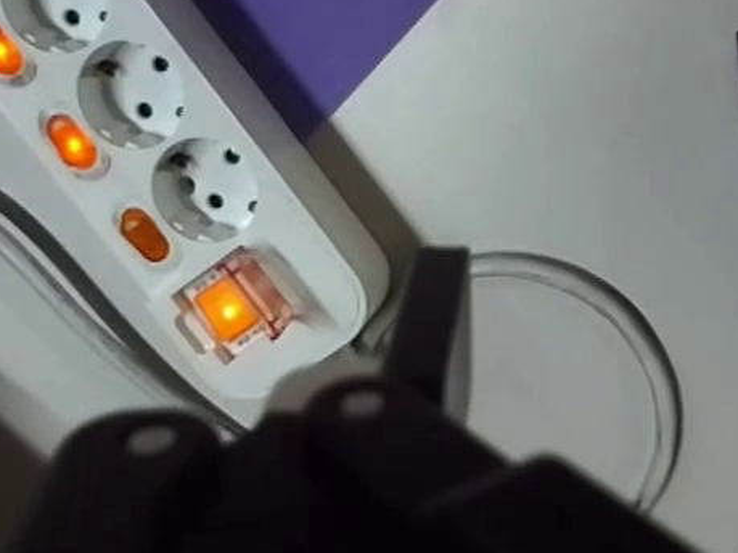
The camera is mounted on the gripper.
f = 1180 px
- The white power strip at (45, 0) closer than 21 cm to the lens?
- No.
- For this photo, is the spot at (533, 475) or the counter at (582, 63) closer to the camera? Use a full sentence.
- Between the spot at (533, 475) and the counter at (582, 63), the one that comes first in depth is the spot at (533, 475).
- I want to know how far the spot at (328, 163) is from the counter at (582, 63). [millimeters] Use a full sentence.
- The Euclidean distance from the spot at (328, 163) to the counter at (582, 63) measures 107 mm.
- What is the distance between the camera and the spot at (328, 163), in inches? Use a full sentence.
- The camera is separated from the spot at (328, 163) by 18.3 in.
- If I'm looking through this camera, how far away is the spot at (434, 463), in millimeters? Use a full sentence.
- Seen from the camera, the spot at (434, 463) lies at a depth of 108 mm.
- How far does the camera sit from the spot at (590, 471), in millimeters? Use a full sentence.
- The spot at (590, 471) lies at roughly 480 mm from the camera.
